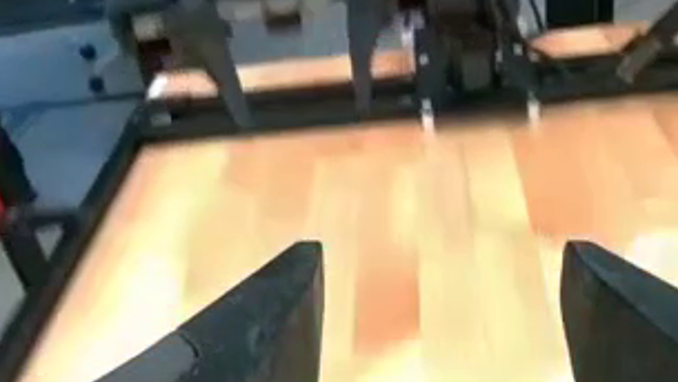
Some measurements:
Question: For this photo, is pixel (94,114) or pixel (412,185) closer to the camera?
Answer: pixel (412,185)

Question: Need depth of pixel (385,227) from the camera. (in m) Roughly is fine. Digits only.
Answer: 0.62

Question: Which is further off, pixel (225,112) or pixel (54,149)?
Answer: pixel (54,149)

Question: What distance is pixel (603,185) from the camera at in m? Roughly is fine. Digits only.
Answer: 0.62

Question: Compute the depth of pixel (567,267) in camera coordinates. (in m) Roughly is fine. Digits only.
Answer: 0.10

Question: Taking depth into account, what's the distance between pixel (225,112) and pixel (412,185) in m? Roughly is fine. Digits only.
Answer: 0.26

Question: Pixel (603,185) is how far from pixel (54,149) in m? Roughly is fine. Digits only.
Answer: 2.41

